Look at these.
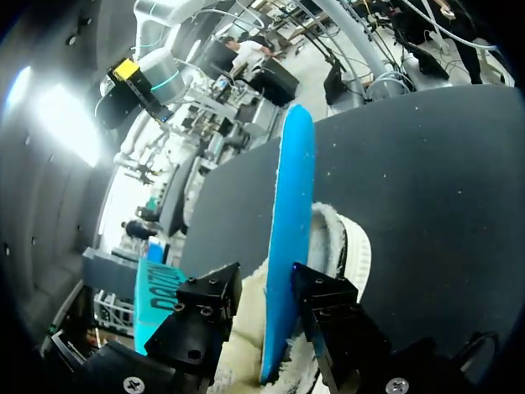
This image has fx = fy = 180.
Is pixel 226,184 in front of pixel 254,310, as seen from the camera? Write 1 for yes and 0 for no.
0
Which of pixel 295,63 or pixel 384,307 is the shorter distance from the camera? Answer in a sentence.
The closer one is pixel 384,307.
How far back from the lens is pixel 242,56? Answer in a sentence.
It's 1853 millimeters away.
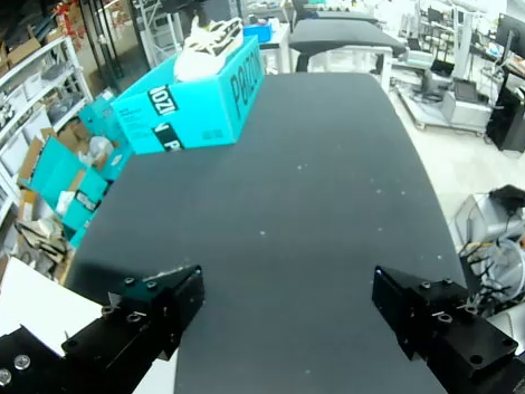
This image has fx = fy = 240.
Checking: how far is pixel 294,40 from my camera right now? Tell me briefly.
Maybe 1137 millimeters.
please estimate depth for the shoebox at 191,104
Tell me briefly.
425 millimeters or so.
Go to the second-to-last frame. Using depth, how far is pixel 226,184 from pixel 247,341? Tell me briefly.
approx 391 millimeters
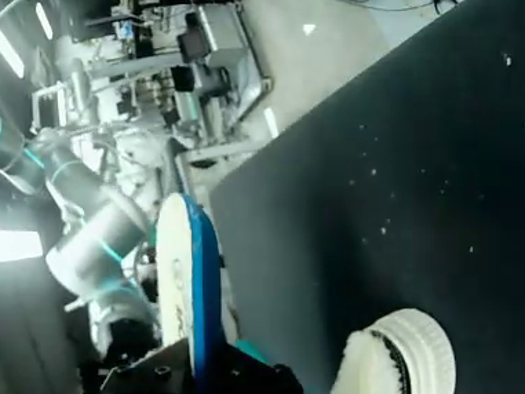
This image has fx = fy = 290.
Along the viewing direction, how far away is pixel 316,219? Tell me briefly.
288 millimeters.
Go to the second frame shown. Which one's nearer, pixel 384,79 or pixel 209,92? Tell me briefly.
Closer: pixel 209,92
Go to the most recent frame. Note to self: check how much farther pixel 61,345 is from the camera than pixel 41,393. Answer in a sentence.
Pixel 61,345 is 973 millimeters farther back.
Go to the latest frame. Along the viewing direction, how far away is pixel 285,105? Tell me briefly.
1650 millimeters or so.
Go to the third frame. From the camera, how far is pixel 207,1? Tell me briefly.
Somewhere near 1732 millimeters.
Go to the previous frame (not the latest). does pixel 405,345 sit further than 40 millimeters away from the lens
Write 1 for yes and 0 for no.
1
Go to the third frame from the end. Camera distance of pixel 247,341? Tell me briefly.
Roughly 119 millimeters from the viewpoint.
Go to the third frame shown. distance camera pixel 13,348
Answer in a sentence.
I'd say 2035 millimeters.
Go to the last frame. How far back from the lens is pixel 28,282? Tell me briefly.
Approximately 2829 millimeters.
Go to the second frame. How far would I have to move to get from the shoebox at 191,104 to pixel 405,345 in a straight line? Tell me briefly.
Just about 473 millimeters.
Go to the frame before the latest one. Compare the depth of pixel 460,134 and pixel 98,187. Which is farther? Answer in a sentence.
The farther one is pixel 460,134.
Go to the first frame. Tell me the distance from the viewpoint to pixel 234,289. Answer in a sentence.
The camera is 91 millimeters from pixel 234,289.
